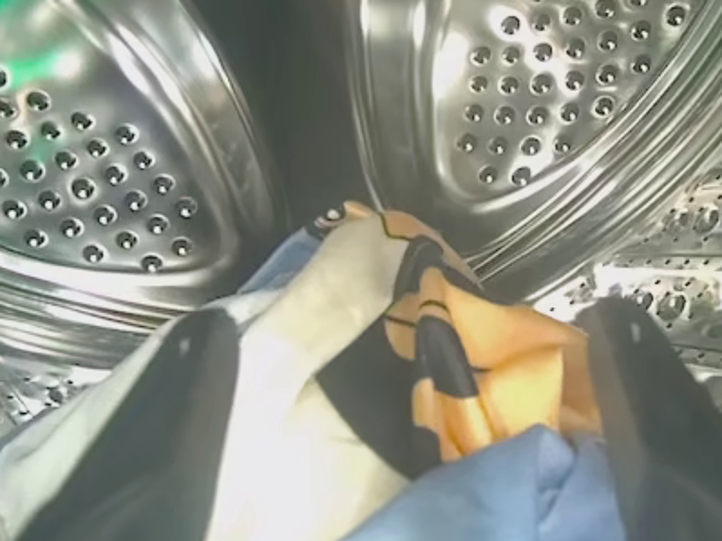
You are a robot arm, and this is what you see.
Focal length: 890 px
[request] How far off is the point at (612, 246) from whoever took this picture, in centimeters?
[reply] 39.8 cm.
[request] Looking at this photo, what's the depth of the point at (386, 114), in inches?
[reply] 15.1 in.
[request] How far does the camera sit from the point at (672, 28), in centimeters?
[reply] 36.9 cm.
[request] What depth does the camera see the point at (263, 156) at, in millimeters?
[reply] 384 mm.
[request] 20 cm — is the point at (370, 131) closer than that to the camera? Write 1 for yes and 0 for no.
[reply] 0
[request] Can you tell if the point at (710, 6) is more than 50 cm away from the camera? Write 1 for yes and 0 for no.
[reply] 0
